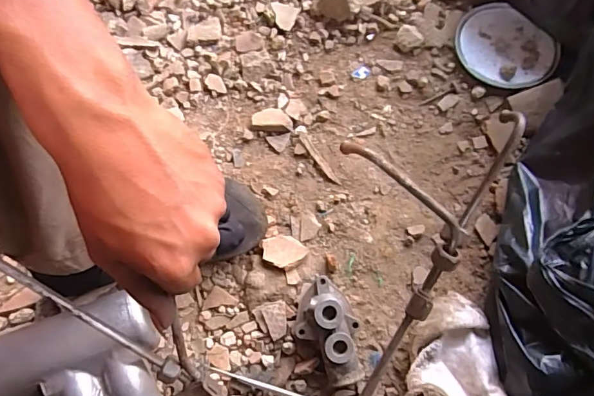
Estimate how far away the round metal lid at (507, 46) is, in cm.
61.2
